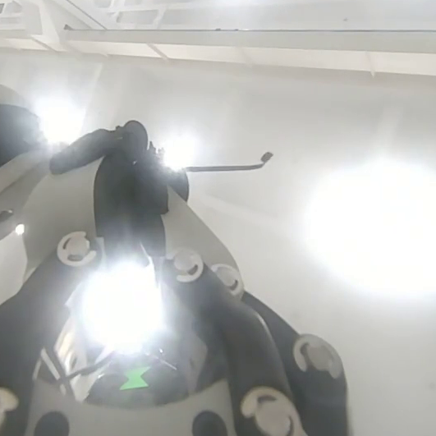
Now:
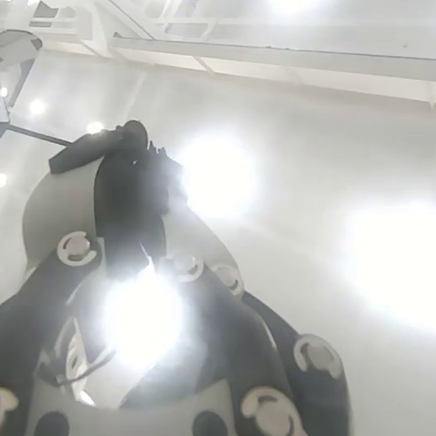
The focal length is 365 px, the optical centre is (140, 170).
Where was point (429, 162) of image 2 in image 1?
[375, 129]
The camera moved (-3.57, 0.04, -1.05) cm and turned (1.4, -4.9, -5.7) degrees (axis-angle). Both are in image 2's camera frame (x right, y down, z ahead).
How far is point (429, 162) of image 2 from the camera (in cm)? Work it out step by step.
Match in image 1: (375, 129)
Lens distortion: small
Corrected for the turn = (375, 129) rotated by (-1.4, 4.9, 5.7) degrees = (424, 162)
Shift in x = 424 - 429 = -5 px, too small to triangulate
Estimated depth: about 217.7 cm
